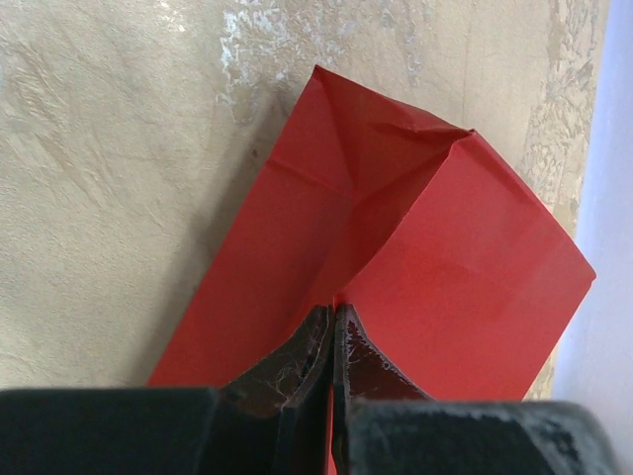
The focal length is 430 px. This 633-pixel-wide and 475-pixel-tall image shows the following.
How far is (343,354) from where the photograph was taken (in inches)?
3.76

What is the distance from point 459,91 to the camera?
262 millimetres

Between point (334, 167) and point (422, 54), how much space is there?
0.10 m

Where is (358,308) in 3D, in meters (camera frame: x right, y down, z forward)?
(0.017, 0.027, 0.165)

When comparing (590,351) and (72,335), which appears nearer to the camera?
(72,335)

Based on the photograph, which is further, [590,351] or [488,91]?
[590,351]

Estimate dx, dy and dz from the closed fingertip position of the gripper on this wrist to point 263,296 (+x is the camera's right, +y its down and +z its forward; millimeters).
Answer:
(-29, 0, 36)

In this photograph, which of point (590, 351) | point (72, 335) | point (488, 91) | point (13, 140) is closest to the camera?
point (13, 140)

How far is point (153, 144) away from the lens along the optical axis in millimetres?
177

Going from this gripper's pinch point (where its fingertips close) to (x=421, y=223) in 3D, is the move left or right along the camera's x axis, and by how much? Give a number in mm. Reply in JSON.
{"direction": "right", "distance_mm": 34}

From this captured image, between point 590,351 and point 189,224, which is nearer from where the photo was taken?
point 189,224

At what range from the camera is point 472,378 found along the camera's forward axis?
0.22m

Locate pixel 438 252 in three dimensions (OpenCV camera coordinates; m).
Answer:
(0.052, 0.006, 0.175)

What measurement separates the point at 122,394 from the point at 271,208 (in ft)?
0.50

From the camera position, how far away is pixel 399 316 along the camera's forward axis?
176mm

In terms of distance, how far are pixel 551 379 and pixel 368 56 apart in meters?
0.51

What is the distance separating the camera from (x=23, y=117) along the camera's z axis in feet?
0.50

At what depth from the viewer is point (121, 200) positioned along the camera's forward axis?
0.582 feet

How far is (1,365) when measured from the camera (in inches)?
6.84

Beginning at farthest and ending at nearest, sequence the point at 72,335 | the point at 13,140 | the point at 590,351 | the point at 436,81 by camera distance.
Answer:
the point at 590,351 > the point at 436,81 > the point at 72,335 > the point at 13,140

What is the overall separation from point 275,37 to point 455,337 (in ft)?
0.53

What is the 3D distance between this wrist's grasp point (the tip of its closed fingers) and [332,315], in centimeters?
1.8

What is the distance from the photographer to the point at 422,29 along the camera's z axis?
0.23 meters

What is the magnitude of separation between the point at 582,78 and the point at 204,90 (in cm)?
31.7

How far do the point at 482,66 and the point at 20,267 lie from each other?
26.7cm

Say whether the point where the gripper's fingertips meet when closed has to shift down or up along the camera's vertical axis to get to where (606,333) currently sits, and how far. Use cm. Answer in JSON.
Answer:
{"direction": "down", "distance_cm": 8.6}

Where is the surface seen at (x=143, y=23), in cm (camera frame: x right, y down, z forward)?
(-6.3, -7.9, 16.2)
